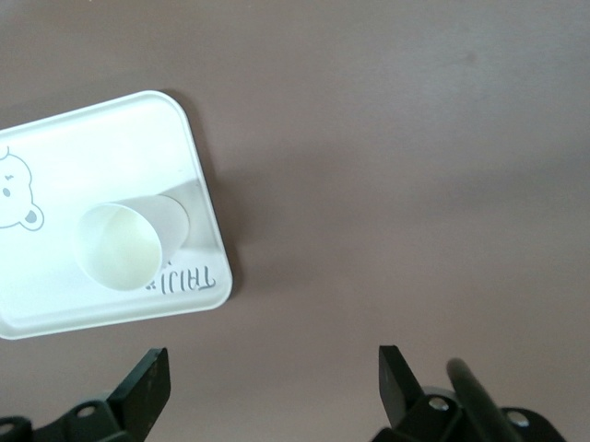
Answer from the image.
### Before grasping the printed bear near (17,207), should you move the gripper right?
No

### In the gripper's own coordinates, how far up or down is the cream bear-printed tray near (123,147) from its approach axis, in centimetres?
It's 11.0 centimetres up.

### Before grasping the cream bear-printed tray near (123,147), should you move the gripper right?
No

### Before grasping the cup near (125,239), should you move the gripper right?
No

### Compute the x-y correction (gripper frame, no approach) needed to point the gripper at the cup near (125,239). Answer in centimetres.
Move 15.0 centimetres left and 2.3 centimetres up.

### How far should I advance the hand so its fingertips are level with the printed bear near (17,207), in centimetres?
The printed bear near (17,207): 22.0 centimetres.

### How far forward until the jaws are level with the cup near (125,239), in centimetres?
That'd be 18.0 centimetres.

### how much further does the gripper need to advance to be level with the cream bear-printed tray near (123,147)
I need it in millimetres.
Around 195 millimetres to go.

